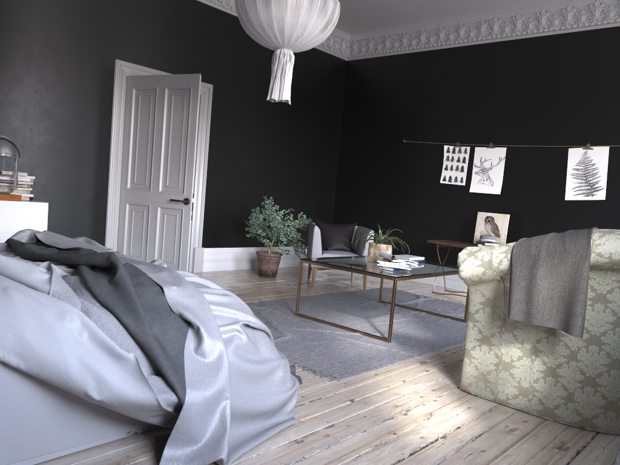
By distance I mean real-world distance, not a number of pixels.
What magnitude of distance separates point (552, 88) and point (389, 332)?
4465 millimetres

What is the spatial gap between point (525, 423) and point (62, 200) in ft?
16.7

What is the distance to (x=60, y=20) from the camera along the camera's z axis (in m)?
5.67

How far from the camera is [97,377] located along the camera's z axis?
6.90 ft

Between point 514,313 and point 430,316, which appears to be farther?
point 430,316

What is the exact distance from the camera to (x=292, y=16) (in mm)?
3716

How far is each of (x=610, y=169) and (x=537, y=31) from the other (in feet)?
6.81

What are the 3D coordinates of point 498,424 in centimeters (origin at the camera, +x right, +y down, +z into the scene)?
(105, 101, 298)

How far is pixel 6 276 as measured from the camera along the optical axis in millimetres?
2256

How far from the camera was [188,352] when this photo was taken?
2.40m

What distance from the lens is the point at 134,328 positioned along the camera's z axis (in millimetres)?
2271

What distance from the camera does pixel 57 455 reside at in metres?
2.22

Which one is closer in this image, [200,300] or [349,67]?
[200,300]

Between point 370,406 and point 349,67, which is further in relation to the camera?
point 349,67

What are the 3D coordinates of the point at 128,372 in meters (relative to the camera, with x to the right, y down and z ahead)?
(-0.73, 0.52, 2.16)

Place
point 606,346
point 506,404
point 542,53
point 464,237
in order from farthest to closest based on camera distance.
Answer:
point 464,237 > point 542,53 > point 506,404 > point 606,346

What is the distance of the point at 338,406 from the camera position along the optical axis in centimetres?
304

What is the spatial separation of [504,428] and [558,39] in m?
5.82

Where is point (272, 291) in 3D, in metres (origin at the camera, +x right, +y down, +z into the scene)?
(-0.45, 0.58, 6.40)

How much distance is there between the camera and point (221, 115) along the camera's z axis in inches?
290

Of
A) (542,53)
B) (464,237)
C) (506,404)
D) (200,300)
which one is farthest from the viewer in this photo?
(464,237)

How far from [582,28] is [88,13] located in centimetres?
588

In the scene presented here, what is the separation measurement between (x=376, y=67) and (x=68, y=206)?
210 inches
